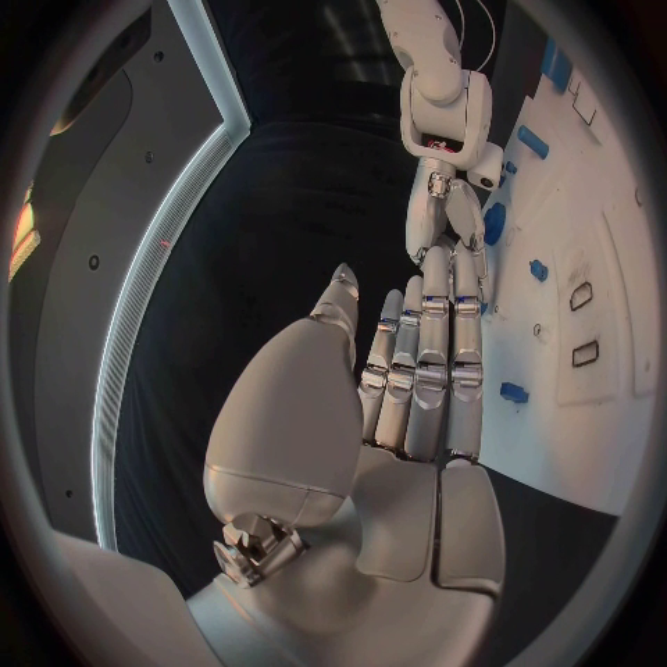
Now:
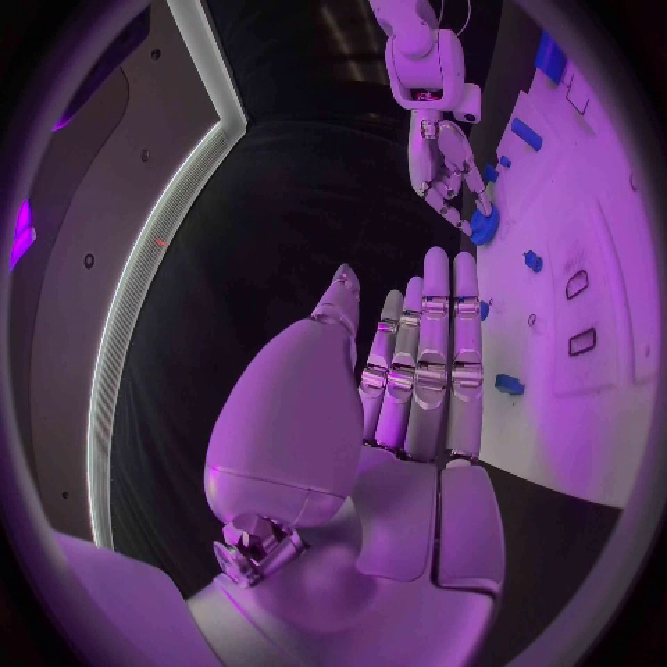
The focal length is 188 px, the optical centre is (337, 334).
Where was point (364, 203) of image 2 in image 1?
[368, 205]
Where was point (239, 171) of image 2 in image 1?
[243, 173]
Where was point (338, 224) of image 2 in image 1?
[342, 226]
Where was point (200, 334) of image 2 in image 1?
[205, 335]
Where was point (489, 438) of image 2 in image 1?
[492, 443]
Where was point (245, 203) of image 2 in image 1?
[249, 205]
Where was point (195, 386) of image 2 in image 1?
[199, 388]
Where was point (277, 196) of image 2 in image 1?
[281, 198]
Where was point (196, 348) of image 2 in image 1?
[201, 349]
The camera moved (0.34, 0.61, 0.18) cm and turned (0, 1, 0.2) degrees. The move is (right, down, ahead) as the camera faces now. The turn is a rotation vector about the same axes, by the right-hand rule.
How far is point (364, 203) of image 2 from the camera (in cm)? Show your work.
Match in image 1: (368, 205)
Lens distortion: too large to triangulate
Estimated depth ~ 69.6 cm
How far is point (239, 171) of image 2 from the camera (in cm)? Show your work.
Match in image 1: (243, 173)
Lens distortion: too large to triangulate
Estimated depth ~ 87.9 cm
